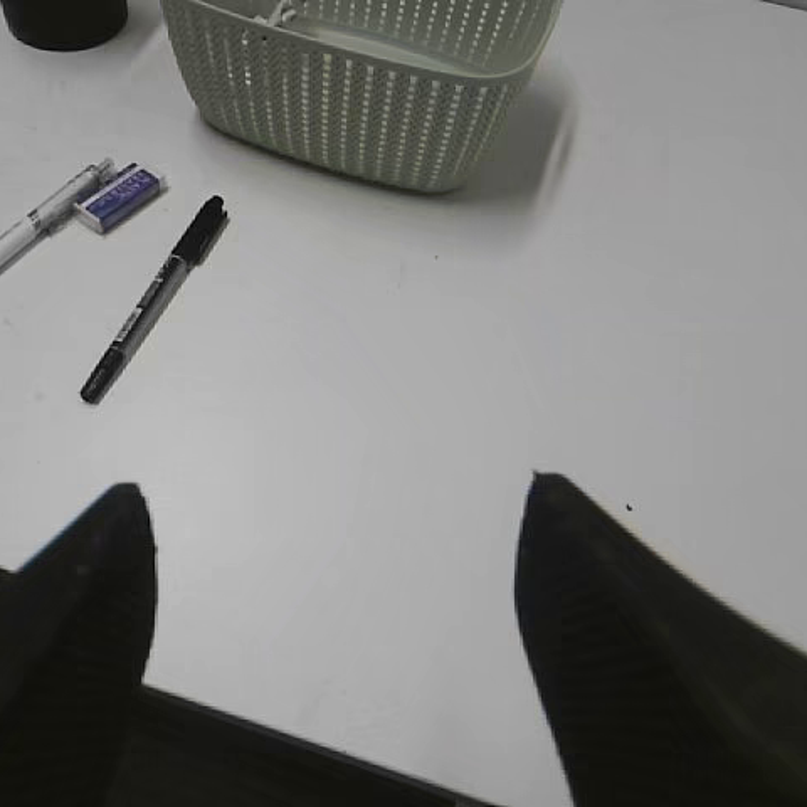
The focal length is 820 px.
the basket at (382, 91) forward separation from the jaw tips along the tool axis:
13 inches
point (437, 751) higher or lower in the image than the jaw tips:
Lower
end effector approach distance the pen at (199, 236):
12 inches
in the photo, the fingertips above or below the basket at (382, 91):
Below
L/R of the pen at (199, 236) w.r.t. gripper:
Left
